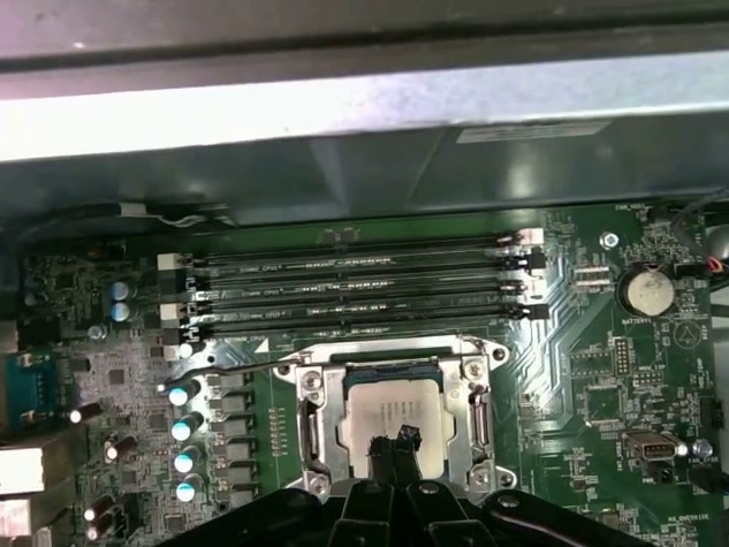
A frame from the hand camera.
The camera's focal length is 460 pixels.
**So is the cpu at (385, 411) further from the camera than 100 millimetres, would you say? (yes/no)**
yes

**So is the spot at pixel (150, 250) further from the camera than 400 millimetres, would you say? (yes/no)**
no

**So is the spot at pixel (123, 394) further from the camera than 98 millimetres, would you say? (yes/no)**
yes

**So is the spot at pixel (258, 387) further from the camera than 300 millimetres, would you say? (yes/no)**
no

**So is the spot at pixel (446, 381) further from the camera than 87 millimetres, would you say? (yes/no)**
yes

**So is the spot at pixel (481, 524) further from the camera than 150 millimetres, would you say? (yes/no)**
no

